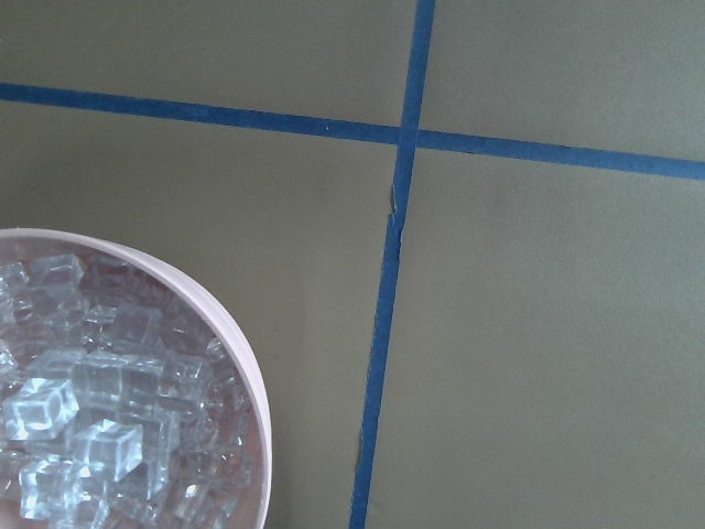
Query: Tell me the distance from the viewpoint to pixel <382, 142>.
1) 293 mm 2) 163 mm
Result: 1) 293 mm
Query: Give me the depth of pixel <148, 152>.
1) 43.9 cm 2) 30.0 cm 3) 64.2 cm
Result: 2) 30.0 cm
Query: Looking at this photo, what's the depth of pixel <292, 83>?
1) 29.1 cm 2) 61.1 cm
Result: 1) 29.1 cm
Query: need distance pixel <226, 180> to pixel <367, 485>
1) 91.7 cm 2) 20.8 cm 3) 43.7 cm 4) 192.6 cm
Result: 2) 20.8 cm
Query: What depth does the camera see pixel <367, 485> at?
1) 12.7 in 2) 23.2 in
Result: 1) 12.7 in
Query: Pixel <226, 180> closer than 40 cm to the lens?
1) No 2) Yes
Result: 2) Yes
